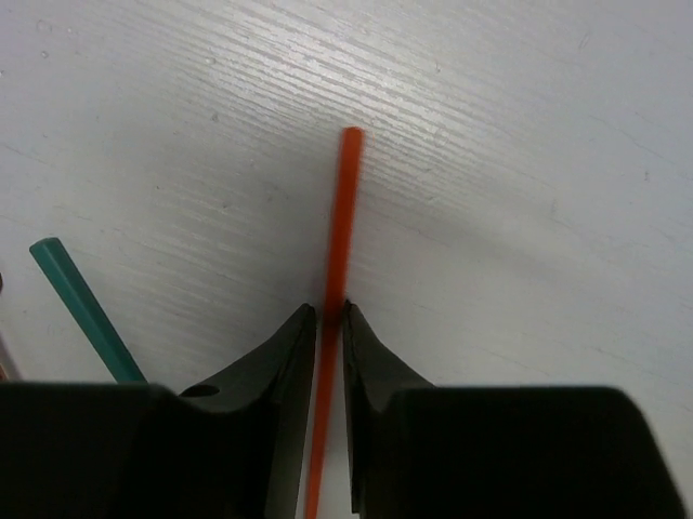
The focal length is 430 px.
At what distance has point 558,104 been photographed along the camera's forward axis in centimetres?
13.5

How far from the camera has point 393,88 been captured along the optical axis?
13.0 centimetres

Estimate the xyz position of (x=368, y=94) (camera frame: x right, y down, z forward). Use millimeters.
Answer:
(7, -53, 130)

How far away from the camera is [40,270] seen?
0.453ft

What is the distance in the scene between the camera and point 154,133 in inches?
5.08

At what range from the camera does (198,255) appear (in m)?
0.141

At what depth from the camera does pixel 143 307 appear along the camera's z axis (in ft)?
0.473

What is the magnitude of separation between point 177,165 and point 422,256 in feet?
0.280

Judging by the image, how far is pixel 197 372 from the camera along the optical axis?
0.153 m

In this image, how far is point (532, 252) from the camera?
14.9 centimetres

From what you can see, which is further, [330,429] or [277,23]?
[330,429]

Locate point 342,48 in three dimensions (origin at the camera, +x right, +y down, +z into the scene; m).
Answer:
(-0.001, -0.065, 0.126)

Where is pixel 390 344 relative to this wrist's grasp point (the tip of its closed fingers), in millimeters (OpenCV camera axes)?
(22, 12, 6)

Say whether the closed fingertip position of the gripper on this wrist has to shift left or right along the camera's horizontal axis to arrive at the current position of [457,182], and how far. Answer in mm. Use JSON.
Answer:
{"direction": "right", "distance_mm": 43}

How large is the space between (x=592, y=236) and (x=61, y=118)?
7.00 inches

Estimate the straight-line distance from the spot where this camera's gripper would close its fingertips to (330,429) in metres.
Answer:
0.049

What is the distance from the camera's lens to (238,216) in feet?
0.453

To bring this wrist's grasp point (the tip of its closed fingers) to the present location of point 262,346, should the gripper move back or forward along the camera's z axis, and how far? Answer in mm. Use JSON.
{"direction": "back", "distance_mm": 47}

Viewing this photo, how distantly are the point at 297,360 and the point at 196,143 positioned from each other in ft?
0.251

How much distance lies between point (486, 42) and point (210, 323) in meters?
0.128

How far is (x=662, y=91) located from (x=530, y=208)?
55mm

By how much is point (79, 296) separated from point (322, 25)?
0.116 m

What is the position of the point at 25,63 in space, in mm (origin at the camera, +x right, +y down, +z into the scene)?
(-93, -59, 121)

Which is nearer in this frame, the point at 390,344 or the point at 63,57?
the point at 63,57
